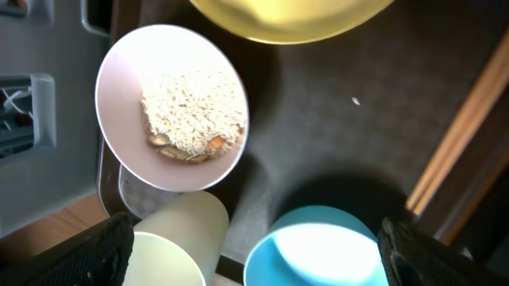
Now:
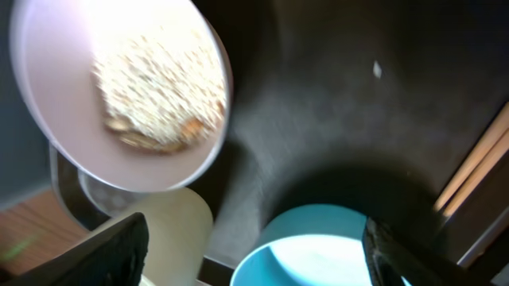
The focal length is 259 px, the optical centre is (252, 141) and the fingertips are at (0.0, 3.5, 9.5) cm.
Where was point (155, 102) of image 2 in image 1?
[190, 124]
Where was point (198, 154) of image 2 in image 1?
[220, 163]
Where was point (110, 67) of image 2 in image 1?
[156, 97]
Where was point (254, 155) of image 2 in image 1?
[263, 166]
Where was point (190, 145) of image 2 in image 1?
[213, 157]
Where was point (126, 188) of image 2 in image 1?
[165, 189]
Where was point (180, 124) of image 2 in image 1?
[207, 141]
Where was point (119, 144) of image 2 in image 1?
[159, 155]
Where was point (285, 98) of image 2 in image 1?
[288, 122]
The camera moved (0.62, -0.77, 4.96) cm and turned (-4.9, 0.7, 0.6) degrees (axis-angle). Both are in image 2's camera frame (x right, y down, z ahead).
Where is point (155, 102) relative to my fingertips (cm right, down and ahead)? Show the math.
Match in image 1: (190, 124)
Lens distortion: small
Without the rotation = (190, 124) rotated by (4.9, -0.7, -0.6) degrees = (186, 102)
Parallax in x = 186 - 155 = 31 px
Pixels from centre = 186 - 252 = -66 px
Depth = (focal length * move right - pixels from centre * move ahead) / parallax = (259 * 0.62 - (-66) * 4.96) / 31 = (160.58 - (-327.36)) / 31 = 487.94 / 31 = 15.7 cm
Right of the camera = (x - centre x) * depth / focal length = (155 - 252) * 15.7 / 259 = -5.9 cm
Down from the camera = (y - centre y) * depth / focal length = (102 - 141) * 15.7 / 259 = -2.4 cm
Offset = (right, down, depth) - fingertips = (-5.9, -2.4, 15.7) - (0.0, 3.5, 9.5) = (-5.9, -5.9, 6.2) cm
Would the fingertips close on that exact spot? no
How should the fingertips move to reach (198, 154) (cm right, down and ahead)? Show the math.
Match in image 1: (220, 163)
Lens distortion: small
Without the rotation = (220, 163) rotated by (4.9, -0.7, -0.6) degrees = (217, 141)
Parallax in x = 217 - 198 = 19 px
Pixels from centre = 217 - 252 = -35 px
Depth = (focal length * move right - pixels from centre * move ahead) / parallax = (259 * 0.62 - (-35) * 4.96) / 19 = (160.58 - (-173.6)) / 19 = 334.18 / 19 = 17.6 cm
Right of the camera = (x - centre x) * depth / focal length = (198 - 252) * 17.6 / 259 = -3.7 cm
Down from the camera = (y - centre y) * depth / focal length = (154 - 141) * 17.6 / 259 = 0.9 cm
Offset = (right, down, depth) - fingertips = (-3.7, 0.9, 17.6) - (0.0, 3.5, 9.5) = (-3.7, -2.6, 8.1) cm
Would the fingertips close on that exact spot? no
